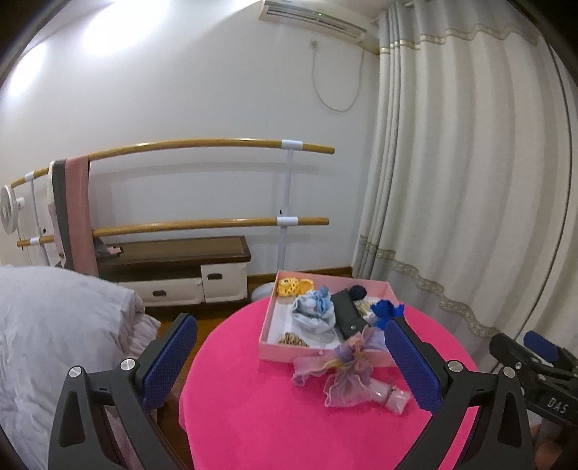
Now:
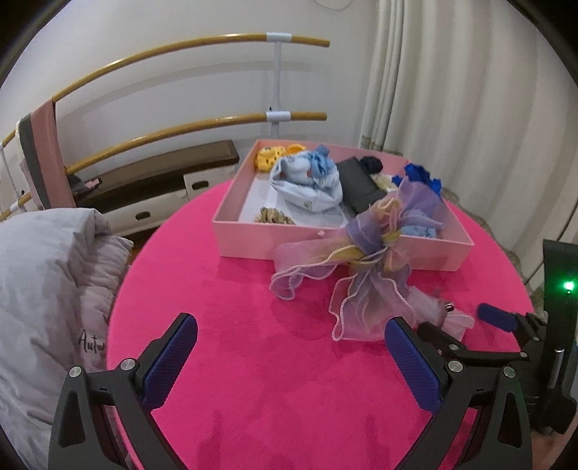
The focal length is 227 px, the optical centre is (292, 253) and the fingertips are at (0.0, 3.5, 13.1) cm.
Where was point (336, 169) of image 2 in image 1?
[332, 305]
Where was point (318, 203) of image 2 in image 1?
[319, 328]
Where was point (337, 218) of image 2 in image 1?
[331, 336]
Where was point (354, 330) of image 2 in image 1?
[336, 401]
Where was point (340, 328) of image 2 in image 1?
[328, 400]
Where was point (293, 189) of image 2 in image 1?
[304, 320]
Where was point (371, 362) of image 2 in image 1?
[346, 419]
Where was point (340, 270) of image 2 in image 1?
[330, 371]
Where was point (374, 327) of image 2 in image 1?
[348, 400]
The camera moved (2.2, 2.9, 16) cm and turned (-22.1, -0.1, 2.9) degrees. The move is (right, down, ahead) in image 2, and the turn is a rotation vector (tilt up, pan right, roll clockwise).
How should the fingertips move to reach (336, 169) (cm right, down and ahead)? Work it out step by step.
Same point in image 1: (332, 305)
Lens distortion: too large to triangulate
Estimated depth ≈ 26.3 cm
Right of the camera ≈ 5.4 cm
Down from the camera ≈ -10.3 cm
From the fingertips = (right, down, depth) − fingertips = (5.4, -10.3, 26.3) − (0.0, 3.5, 13.1) = (5.4, -13.8, 13.2) cm
Between the fingers? no
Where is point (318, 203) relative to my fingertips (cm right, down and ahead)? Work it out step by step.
Same point in image 1: (319, 328)
Lens distortion: too large to triangulate
Estimated depth ≈ 24.8 cm
Right of the camera = (x − centre x) × depth / focal length = (318 − 292) × 24.8 / 227 = 2.8 cm
Down from the camera = (y − centre y) × depth / focal length = (203 − 253) × 24.8 / 227 = -5.5 cm
From the fingertips = (right, down, depth) − fingertips = (2.8, -5.5, 24.8) − (0.0, 3.5, 13.1) = (2.8, -9.0, 11.7) cm
Between the fingers? no
